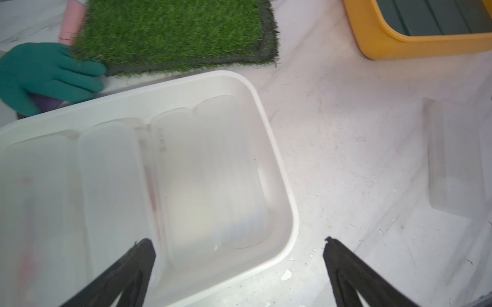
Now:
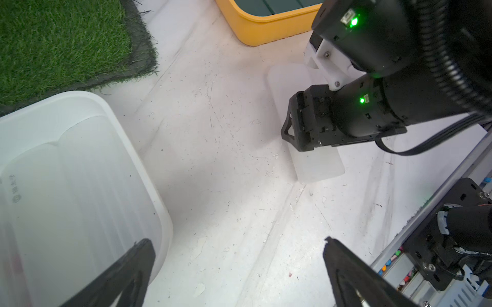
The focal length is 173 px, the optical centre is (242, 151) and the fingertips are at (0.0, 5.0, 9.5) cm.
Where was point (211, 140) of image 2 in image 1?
[316, 144]
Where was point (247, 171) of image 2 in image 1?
[345, 185]
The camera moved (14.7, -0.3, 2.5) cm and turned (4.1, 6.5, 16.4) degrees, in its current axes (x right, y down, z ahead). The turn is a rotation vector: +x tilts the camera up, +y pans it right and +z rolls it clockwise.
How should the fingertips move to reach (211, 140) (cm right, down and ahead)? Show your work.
Same point in image 1: (316, 144)
Lens distortion: small
Without the rotation = (316, 144) rotated by (-4.1, -6.5, -16.4) degrees = (291, 139)
Parallax in x = 291 − 211 = 80 px
Pixels from centre = 291 − 242 = 49 px
Depth = (focal length × move right − pixels from centre × move ahead) / parallax = (173 × 14.7 − 49 × 2.5) / 80 = (2543.1 − 122.5) / 80 = 2420.6 / 80 = 30.3 cm
Right of the camera = (x − centre x) × depth / focal length = (211 − 242) × 30.3 / 173 = -5.4 cm
Down from the camera = (y − centre y) × depth / focal length = (140 − 151) × 30.3 / 173 = -1.9 cm
Offset = (right, down, depth) − fingertips = (-5.4, -1.9, 30.3) − (0.0, 5.0, 9.5) = (-5.4, -6.9, 20.8) cm
Between the fingers? no
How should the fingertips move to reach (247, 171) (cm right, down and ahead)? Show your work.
Same point in image 1: (345, 185)
Lens distortion: small
Without the rotation = (345, 185) rotated by (-4.1, -6.5, -16.4) degrees = (328, 169)
Parallax in x = 328 − 247 = 81 px
Pixels from centre = 328 − 242 = 86 px
Depth = (focal length × move right − pixels from centre × move ahead) / parallax = (173 × 14.7 − 86 × 2.5) / 81 = (2543.1 − 215) / 81 = 2328.1 / 81 = 28.7 cm
Right of the camera ≈ 0.9 cm
Down from the camera ≈ 3.1 cm
Offset = (right, down, depth) − fingertips = (0.9, 3.1, 28.7) − (0.0, 5.0, 9.5) = (0.9, -1.9, 19.2) cm
Between the fingers? no
